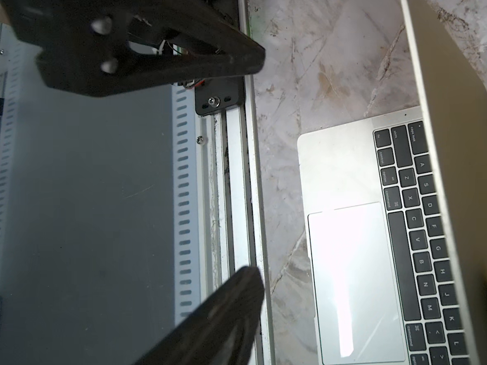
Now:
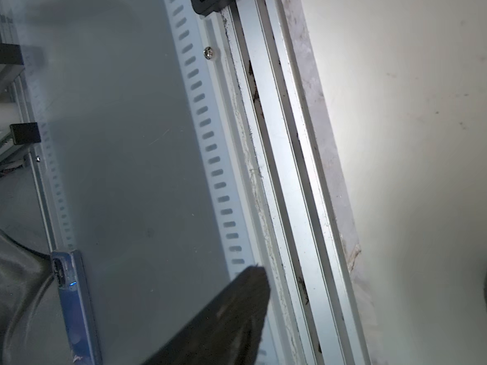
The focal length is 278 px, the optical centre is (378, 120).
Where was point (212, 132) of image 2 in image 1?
[188, 192]
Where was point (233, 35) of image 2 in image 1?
[219, 131]
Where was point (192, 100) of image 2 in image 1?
[176, 168]
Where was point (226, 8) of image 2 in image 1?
[218, 114]
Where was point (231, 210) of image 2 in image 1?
[189, 251]
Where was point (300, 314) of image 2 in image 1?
hidden
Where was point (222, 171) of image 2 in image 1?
[189, 221]
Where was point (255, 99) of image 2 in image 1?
[225, 173]
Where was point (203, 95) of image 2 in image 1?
[186, 166]
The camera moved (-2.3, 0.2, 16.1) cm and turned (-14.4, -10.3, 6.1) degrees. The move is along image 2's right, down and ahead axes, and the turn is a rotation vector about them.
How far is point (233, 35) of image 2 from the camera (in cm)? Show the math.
Match in image 1: (219, 131)
Lens distortion: small, but non-square pixels can throw off triangulation
Depth ≈ 23.1 cm
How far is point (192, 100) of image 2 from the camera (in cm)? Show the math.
Match in image 1: (176, 168)
Lens distortion: small
With the camera's turn undone = (176, 168) rotated by (14.4, 10.3, -6.1) degrees = (249, 113)
Disparity in x = 249 - 192 = 57 px
Pixels from centre = 249 - 378 = -129 px
Depth = (focal length × move right - pixels from centre × move ahead) / disparity = (278 × (-2.3) - (-129) × 16.1) / 57 = (-639.4 - (-2076.9)) / 57 = 1437.5 / 57 = 25.2 cm
